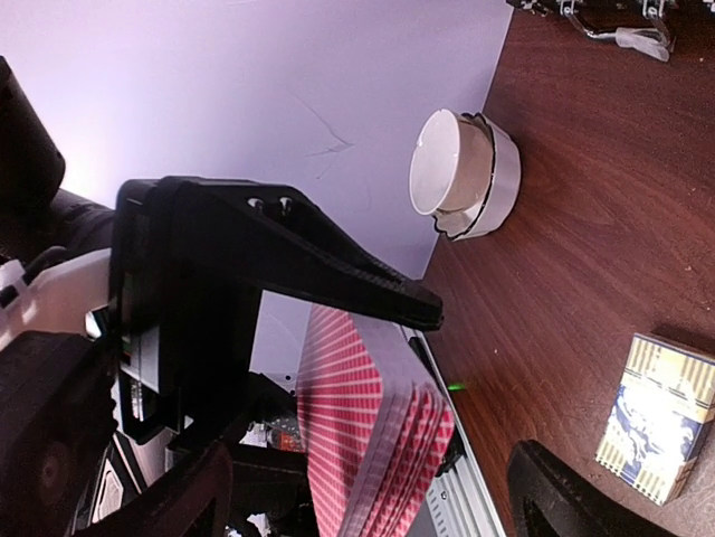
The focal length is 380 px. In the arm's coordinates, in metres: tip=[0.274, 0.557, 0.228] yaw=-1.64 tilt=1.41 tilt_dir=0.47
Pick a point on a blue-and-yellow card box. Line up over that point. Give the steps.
Blue-and-yellow card box: at (661, 416)
Where the gripper would land: (369, 469)
Error right in the picture ≈ -0.021 m, ignoring height (the point only appears right of the landing spot because of the viewpoint)
Error up in the picture ≈ 0.011 m
Picture right, in the arm's axes = (cos(yaw), sin(yaw)) = (cos(-1.64), sin(-1.64)) = (-0.069, -0.998)
Picture up, in the arm's axes = (-sin(yaw), cos(yaw)) = (0.998, -0.069)
Move = error right * picture right + error up * picture up = -0.021 * (-0.069, -0.998) + 0.011 * (0.998, -0.069) = (0.012, 0.020) m
Target = tip + move = (0.274, 0.557) + (0.012, 0.020) = (0.286, 0.577) m
Length of the move = sqrt(0.012^2 + 0.020^2) = 0.023 m
Already lined up (within 0.02 m)? 0.023 >= 0.02, so no
